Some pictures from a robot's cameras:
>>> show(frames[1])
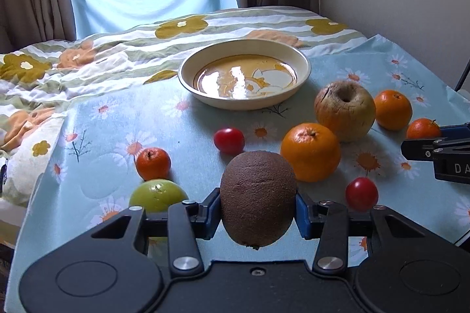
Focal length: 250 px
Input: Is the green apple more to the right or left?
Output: left
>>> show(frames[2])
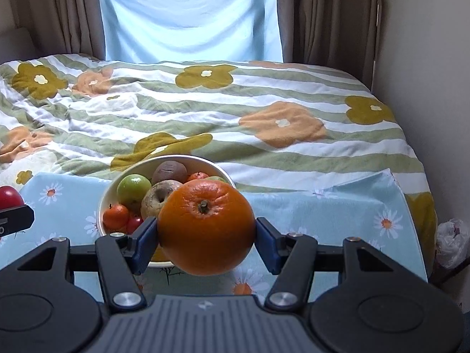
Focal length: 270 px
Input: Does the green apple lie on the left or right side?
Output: left
